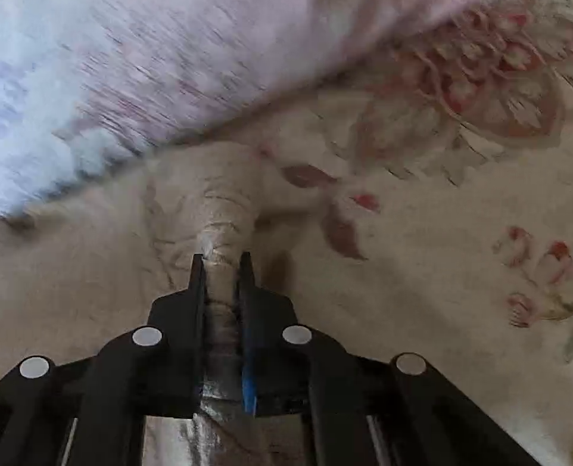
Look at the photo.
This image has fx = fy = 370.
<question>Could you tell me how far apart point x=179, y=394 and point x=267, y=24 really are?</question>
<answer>~16.9 cm</answer>
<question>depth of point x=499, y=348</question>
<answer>~11.6 cm</answer>
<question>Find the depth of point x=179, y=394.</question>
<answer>~7.1 cm</answer>
